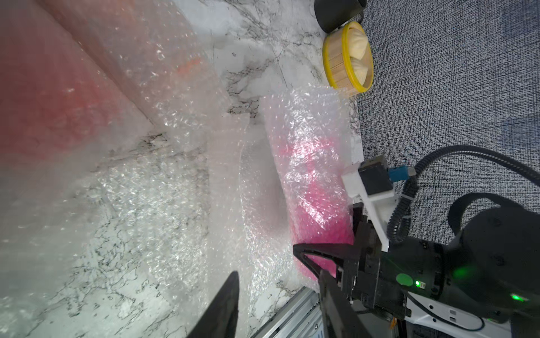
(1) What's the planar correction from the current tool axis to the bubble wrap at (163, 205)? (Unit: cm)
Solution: The sideways and vertical offset from the gripper's axis to the bubble wrap at (163, 205) is 13.3 cm to the left and 4.5 cm down.
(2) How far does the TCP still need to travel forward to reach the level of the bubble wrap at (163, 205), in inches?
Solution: Close to 4.8 in.
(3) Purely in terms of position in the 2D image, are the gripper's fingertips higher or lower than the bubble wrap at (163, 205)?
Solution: In the 2D image, the gripper's fingertips appear lower than the bubble wrap at (163, 205).
